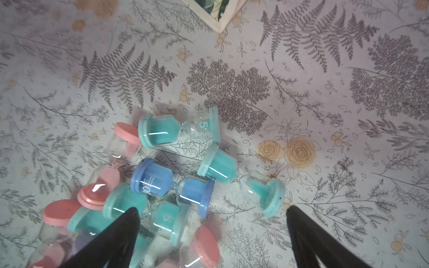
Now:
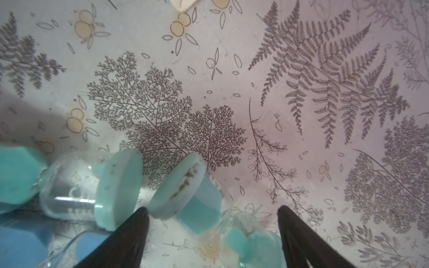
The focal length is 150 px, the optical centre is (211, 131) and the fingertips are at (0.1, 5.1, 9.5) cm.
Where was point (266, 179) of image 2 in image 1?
[289, 101]
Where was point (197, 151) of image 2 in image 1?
[243, 95]
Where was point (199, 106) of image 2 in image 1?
[238, 72]
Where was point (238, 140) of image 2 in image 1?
[265, 83]
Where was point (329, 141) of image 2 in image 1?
[325, 67]
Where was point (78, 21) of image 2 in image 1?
[179, 53]
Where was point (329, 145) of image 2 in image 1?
[326, 70]
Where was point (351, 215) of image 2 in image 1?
[367, 113]
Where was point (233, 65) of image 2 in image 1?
[251, 46]
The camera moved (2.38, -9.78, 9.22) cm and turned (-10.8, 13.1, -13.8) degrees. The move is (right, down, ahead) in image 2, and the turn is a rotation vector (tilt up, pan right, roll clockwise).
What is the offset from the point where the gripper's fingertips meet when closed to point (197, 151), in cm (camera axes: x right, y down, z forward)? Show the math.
In image 1: (243, 95)
Lens distortion: small
Without the rotation = (243, 95) rotated by (10.8, -13.1, 13.8) degrees = (221, 70)
Parallax in y = 70 - 151 = -81 px
Pixels from centre = 70 - 131 = -61 px
Depth = (focal length * move down - pixels from centre * move ahead) / parallax = (150 * (-9.78) - (-61) * 9.22) / (-81) = (-1467 - (-562.42)) / (-81) = -904.58 / (-81) = 11.2 cm
Right of the camera = (x - centre x) * depth / focal length = (197 - 211) * 11.2 / 150 = -1.0 cm
Down from the camera = (y - centre y) * depth / focal length = (151 - 131) * 11.2 / 150 = 1.5 cm
Offset = (right, down, depth) - fingertips = (-1.0, 1.5, 11.2) - (0.1, 5.1, 9.5) = (-1.1, -3.6, 1.7) cm
Would the fingertips close on that exact spot? no
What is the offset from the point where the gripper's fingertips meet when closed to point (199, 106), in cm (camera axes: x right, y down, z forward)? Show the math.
In image 1: (238, 72)
Lens distortion: small
Without the rotation = (238, 72) rotated by (10.8, -13.1, 13.8) degrees = (222, 44)
Parallax in y = 44 - 106 = -62 px
Pixels from centre = 44 - 131 = -87 px
Depth = (focal length * move down - pixels from centre * move ahead) / parallax = (150 * (-9.78) - (-87) * 9.22) / (-62) = (-1467 - (-802.14)) / (-62) = -664.86 / (-62) = 10.7 cm
Right of the camera ≈ -0.9 cm
Down from the camera ≈ -1.6 cm
Offset = (right, down, depth) - fingertips = (-0.9, -1.6, 10.7) - (0.1, 5.1, 9.5) = (-1.0, -6.7, 1.2) cm
Would the fingertips close on that exact spot? no
